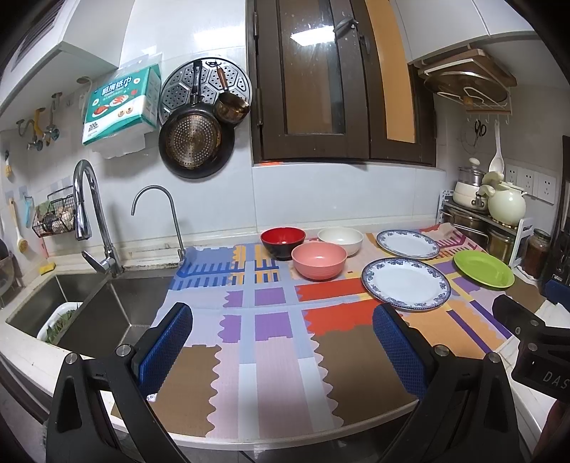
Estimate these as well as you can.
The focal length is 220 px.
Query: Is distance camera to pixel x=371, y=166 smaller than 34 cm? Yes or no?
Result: No.
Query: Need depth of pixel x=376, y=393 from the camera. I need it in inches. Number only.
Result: 8.5
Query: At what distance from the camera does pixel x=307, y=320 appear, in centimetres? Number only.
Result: 36.6
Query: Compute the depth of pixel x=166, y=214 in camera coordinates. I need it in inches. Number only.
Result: 24.3
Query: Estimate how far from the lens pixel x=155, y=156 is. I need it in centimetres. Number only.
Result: 54.2
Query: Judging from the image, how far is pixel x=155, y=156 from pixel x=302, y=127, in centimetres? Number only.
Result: 46.9
